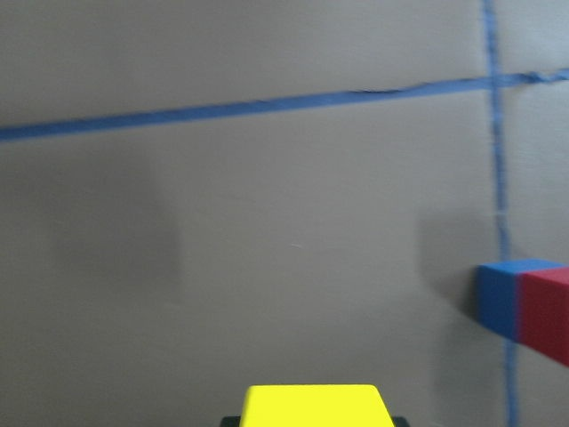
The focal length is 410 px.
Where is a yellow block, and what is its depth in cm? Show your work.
Location: (354, 405)
Edge pixels: (244, 405), (384, 405)
Size in the image = 384 − 244 = 140 px
Real size ≈ 4.4 cm
Depth = focal length × real size / size in the image = 410 × 4.4 / 140 = 12.9 cm
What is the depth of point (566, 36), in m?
0.316
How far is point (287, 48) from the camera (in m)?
0.288
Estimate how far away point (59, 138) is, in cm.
27.2
